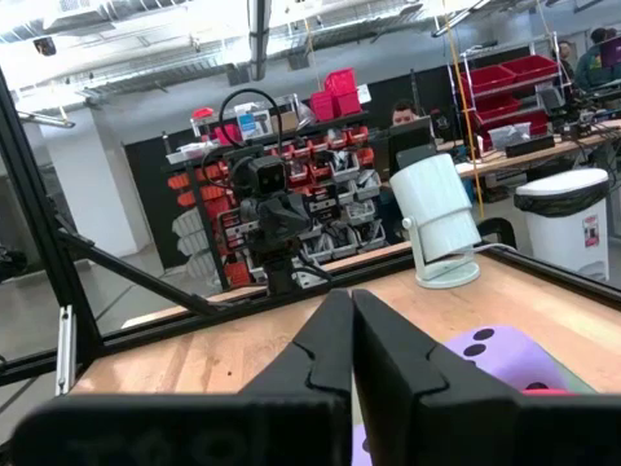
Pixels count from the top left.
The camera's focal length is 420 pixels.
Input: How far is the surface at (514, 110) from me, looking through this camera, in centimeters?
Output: 346.5 cm
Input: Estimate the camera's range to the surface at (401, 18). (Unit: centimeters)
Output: 410.8 cm
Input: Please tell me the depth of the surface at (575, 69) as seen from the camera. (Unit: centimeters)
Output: 369.9 cm
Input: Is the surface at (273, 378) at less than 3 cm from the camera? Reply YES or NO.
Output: NO
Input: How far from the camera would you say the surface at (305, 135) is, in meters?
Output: 2.015 m
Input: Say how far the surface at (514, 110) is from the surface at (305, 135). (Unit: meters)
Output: 2.306 m
